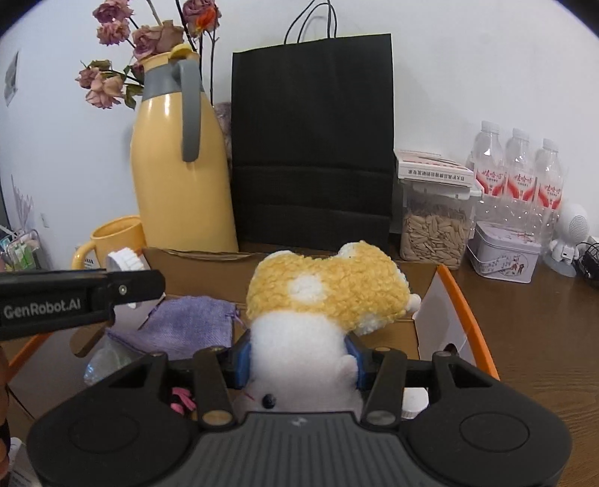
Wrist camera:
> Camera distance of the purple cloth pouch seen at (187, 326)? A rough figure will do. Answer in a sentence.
From where the picture was taken, the purple cloth pouch seen at (187, 326) is about 25 centimetres away.
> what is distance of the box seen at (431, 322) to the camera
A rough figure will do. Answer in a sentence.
The scene depth at the box seen at (431, 322) is 22 centimetres.
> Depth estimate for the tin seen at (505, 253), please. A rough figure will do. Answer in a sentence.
The tin seen at (505, 253) has a depth from the camera of 31 centimetres.
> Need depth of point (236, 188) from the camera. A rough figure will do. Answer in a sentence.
From the viewpoint of this photo, point (236, 188) is 44 centimetres away.
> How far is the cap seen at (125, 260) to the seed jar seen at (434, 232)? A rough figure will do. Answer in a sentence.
Measured in 3D, the distance from the cap seen at (125, 260) to the seed jar seen at (434, 232) is 36 centimetres.
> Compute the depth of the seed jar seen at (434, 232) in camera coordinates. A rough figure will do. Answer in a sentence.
From the lens, the seed jar seen at (434, 232) is about 35 centimetres away.
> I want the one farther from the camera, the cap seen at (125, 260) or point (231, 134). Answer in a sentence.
Of the two, the cap seen at (125, 260) and point (231, 134), the farther is point (231, 134).
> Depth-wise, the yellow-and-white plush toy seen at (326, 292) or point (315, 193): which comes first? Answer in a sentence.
Weighing the yellow-and-white plush toy seen at (326, 292) against point (315, 193) for camera distance, the nearer is the yellow-and-white plush toy seen at (326, 292).
